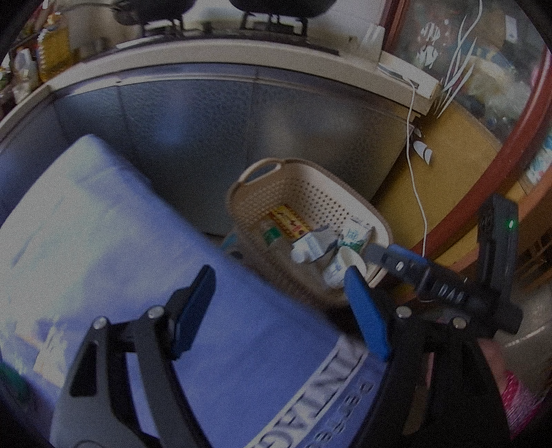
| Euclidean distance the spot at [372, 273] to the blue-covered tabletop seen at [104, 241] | 36.9 cm. |
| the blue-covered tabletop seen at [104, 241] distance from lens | 15.0 cm. |
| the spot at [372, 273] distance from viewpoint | 32.1 cm. |
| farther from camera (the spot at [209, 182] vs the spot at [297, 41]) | The spot at [209, 182]. |
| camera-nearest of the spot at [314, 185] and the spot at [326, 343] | The spot at [326, 343]. |
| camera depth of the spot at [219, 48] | 29.2 cm. |
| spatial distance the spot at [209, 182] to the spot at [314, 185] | 32.1 cm. |
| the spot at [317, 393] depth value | 12.9 cm. |
